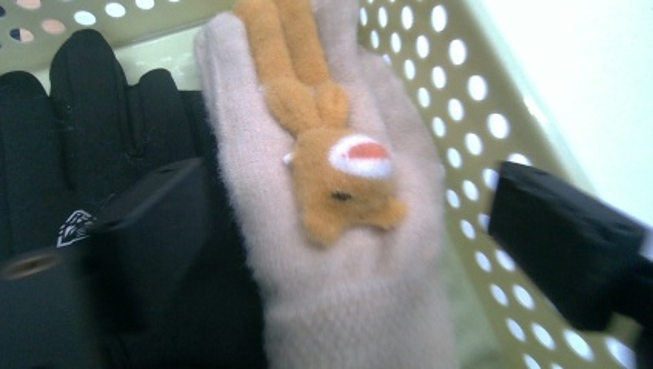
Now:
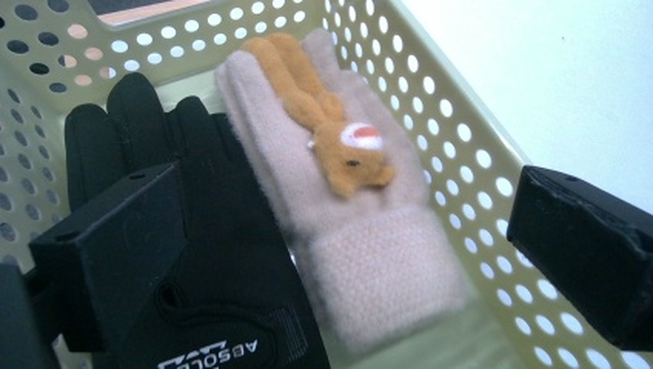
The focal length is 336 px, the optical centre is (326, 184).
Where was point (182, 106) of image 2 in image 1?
[146, 82]
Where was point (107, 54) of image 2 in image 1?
[49, 2]
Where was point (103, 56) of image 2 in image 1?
[44, 4]
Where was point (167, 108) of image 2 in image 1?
[129, 79]
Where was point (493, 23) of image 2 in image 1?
out of view
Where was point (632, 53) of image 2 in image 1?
out of view
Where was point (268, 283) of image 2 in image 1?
[236, 339]
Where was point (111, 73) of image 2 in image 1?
[58, 26]
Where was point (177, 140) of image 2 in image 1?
[136, 131]
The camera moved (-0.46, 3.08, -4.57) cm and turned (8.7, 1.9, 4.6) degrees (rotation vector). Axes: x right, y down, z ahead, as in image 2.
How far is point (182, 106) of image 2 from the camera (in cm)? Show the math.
Same point in image 1: (146, 82)
Lens distortion: small
Without the rotation = (146, 82) rotated by (-8.7, -1.9, -4.6) degrees = (132, 149)
Disparity in x = 132 - 182 = -50 px
Pixels from centre = 132 - 326 = -194 px
Depth = (focal length × move right - pixels from centre × move ahead) / disparity = (336 × (-0.46) - (-194) × (-4.57)) / (-50) = (-154.56 - 886.58) / (-50) = -1041.14 / (-50) = 20.8 cm
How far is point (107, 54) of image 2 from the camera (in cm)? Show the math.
Same point in image 1: (49, 2)
Lens distortion: small
Without the rotation = (49, 2) rotated by (-8.7, -1.9, -4.6) degrees = (37, 81)
Disparity in x = 37 - 107 = -70 px
Pixels from centre = 37 - 326 = -289 px
Depth = (focal length × move right - pixels from centre × move ahead) / disparity = (336 × (-0.46) - (-289) × (-4.57)) / (-70) = (-154.56 - 1320.73) / (-70) = -1475.29 / (-70) = 21.1 cm
